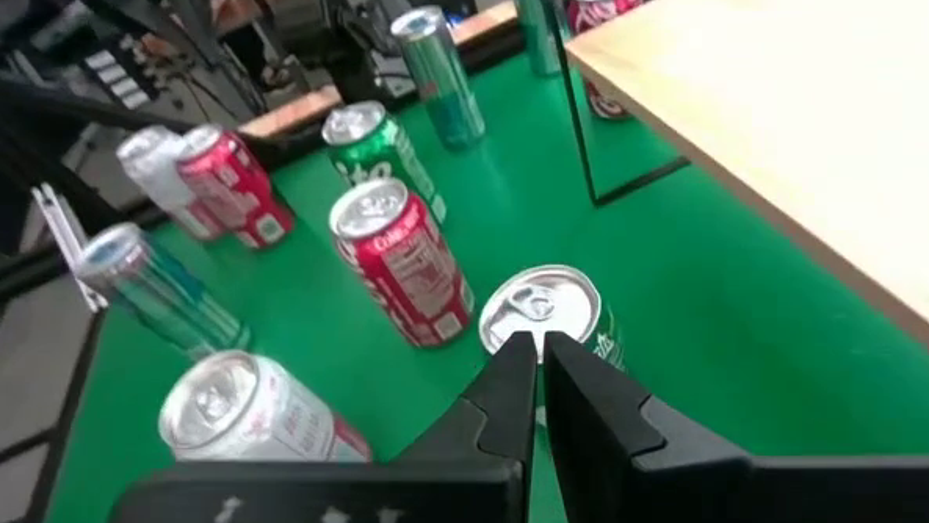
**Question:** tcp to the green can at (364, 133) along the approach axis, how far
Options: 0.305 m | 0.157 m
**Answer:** 0.305 m

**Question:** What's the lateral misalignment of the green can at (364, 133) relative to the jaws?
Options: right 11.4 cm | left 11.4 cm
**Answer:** left 11.4 cm

